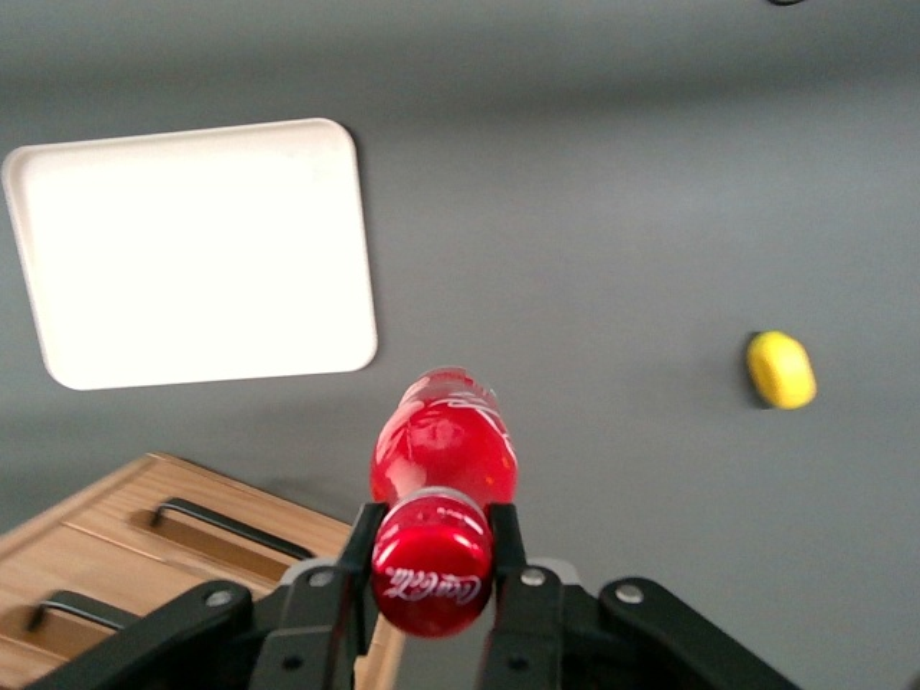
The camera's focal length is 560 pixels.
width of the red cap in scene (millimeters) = 24
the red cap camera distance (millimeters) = 109
